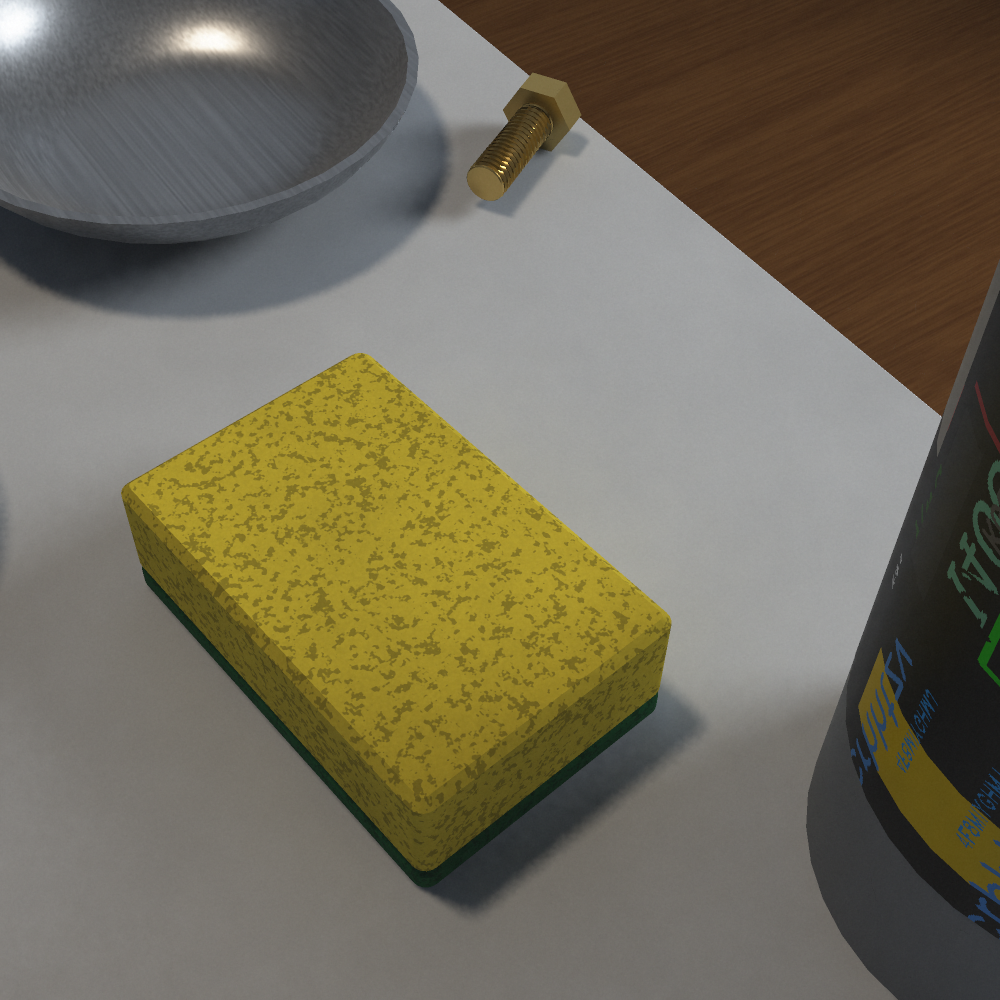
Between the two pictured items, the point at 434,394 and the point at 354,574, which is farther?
the point at 434,394

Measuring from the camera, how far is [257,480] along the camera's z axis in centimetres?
30.4

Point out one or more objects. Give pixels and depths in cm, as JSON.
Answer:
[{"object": "bowl", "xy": [192, 110], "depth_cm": 43.4}]

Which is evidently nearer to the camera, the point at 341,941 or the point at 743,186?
the point at 341,941

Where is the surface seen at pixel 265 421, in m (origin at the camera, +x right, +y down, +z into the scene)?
(-0.051, -0.017, 0.315)

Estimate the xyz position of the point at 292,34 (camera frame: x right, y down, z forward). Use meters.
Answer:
(-0.064, -0.143, 0.446)

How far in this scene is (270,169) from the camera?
1.367 feet

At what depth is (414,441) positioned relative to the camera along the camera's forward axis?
0.31 metres

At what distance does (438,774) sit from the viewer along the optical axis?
26.0 centimetres

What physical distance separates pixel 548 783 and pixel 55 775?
0.10 m

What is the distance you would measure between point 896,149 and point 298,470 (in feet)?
4.66

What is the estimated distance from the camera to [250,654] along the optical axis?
288 mm

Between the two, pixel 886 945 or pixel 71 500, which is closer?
pixel 886 945

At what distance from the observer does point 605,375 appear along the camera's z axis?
0.37 meters

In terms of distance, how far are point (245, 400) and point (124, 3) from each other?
0.529 feet

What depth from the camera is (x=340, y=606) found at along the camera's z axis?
284 millimetres

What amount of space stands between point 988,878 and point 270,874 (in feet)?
0.44

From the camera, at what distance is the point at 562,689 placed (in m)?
0.27
